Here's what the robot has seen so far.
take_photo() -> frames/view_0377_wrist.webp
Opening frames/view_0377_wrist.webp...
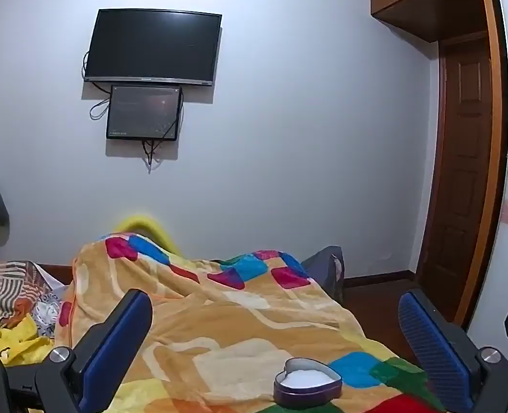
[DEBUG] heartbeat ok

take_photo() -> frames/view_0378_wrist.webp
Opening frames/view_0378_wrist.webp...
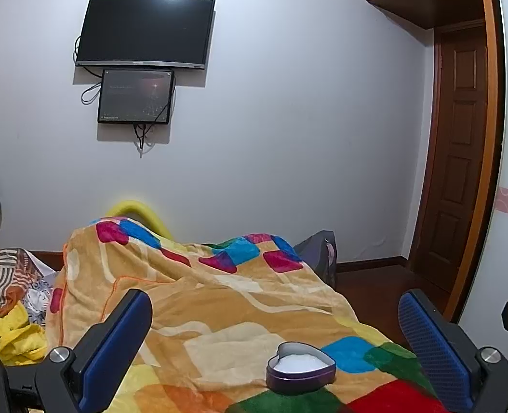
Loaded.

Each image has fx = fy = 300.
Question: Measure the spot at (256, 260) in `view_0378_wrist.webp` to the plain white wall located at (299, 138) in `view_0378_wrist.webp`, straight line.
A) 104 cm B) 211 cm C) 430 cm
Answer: A)

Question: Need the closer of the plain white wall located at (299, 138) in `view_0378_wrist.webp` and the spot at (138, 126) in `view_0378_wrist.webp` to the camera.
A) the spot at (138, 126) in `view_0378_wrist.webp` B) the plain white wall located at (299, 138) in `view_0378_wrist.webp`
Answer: A)

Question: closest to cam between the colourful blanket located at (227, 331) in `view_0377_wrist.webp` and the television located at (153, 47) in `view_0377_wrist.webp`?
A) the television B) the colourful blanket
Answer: B)

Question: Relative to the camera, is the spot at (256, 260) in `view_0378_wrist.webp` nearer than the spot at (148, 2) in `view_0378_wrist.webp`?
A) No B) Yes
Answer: B)

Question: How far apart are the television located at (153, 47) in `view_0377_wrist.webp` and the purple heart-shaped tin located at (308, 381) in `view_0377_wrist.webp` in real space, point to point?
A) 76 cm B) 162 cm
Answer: B)

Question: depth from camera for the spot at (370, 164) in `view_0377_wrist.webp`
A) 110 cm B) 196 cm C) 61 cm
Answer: B)

